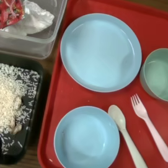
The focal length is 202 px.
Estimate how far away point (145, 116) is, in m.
0.433
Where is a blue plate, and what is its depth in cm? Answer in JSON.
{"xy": [100, 51], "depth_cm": 46.1}
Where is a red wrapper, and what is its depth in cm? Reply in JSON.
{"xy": [10, 8], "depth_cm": 40.2}
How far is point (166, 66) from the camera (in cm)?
48.6
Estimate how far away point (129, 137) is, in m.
0.409
